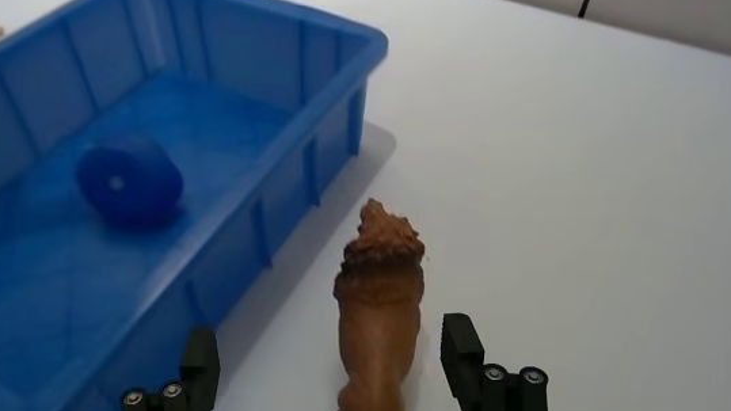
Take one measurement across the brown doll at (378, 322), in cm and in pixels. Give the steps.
Actual size ≈ 2.9 cm
Endpoints: (339, 322), (419, 322)
Apparent size = 419 - 339 = 80 px
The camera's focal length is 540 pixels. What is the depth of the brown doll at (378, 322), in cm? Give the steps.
Depth = focal length · actual size / apparent size = 540 · 2.9 / 80 = 19.6 cm
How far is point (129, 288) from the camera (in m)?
0.256
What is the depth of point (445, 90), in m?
0.366
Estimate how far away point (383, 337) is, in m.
0.184
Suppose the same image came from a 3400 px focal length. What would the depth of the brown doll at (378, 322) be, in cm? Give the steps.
Depth = focal length · actual size / apparent size = 3400 · 2.9 / 80 = 123.2 cm
